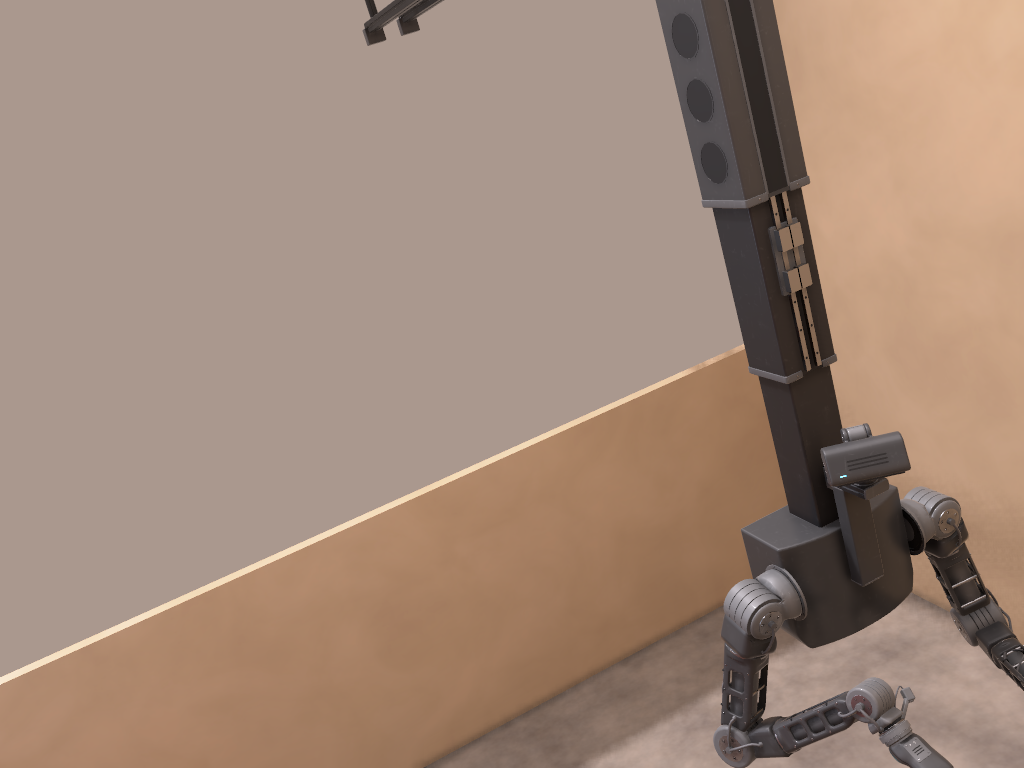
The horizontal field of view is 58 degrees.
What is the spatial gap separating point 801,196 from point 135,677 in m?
2.357

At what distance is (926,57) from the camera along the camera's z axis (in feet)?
7.778

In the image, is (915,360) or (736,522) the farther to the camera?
(736,522)

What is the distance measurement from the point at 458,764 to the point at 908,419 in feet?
6.289

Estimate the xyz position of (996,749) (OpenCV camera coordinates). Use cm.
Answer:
(136.5, 103.0, 259.0)

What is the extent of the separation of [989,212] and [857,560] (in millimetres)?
1058

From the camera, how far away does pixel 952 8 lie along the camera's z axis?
2.246 metres

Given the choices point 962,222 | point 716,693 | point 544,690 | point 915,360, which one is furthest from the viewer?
point 544,690

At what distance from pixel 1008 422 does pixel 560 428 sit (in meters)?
1.381

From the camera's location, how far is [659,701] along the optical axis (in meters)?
3.190

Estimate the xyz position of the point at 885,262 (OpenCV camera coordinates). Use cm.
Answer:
(113.7, -37.0, 279.6)

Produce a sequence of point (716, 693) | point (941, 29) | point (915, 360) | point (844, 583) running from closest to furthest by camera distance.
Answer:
point (844, 583), point (941, 29), point (915, 360), point (716, 693)

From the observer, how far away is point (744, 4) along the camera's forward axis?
164.7cm

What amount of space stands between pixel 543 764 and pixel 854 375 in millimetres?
1684

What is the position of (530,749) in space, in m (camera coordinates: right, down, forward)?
(0.064, 1.257, 3.159)

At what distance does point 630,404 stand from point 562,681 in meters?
1.056

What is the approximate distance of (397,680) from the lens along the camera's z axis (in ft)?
10.282

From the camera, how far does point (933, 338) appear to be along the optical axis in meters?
2.737

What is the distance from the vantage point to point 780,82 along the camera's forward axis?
5.594 feet

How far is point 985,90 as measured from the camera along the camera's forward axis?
2251 mm

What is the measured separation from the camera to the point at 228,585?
2.857m

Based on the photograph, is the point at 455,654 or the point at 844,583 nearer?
the point at 844,583

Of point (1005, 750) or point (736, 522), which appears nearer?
point (1005, 750)
